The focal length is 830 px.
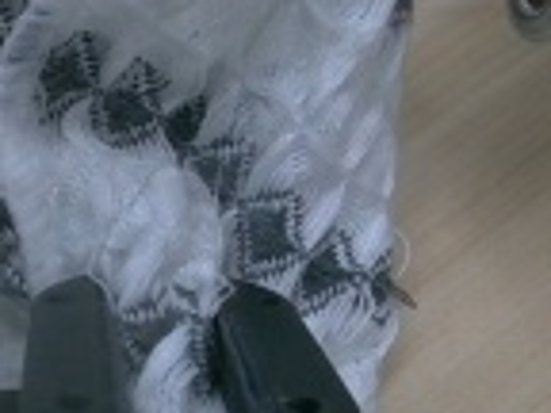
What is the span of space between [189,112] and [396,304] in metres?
0.041

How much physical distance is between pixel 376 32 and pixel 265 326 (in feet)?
0.131

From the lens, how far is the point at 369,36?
109 mm

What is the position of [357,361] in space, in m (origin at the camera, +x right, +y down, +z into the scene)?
(0.010, 0.019, 0.105)

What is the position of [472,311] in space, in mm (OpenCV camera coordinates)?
(30, 17, 139)

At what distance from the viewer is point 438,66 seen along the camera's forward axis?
0.167 m

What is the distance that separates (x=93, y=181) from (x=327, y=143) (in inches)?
1.17

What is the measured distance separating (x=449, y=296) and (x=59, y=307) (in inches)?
2.78

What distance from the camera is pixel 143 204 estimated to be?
3.96 inches

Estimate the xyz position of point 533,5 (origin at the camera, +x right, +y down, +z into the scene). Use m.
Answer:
(0.029, -0.023, 0.110)

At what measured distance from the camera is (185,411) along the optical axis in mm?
90

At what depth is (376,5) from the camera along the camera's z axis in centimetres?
10.9

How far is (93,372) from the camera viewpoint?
0.261ft

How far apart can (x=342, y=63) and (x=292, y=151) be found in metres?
0.012

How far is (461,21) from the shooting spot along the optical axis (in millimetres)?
175

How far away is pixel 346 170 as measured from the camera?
0.110 meters

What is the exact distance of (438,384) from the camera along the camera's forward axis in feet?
0.428

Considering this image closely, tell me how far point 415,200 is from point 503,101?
0.030 metres
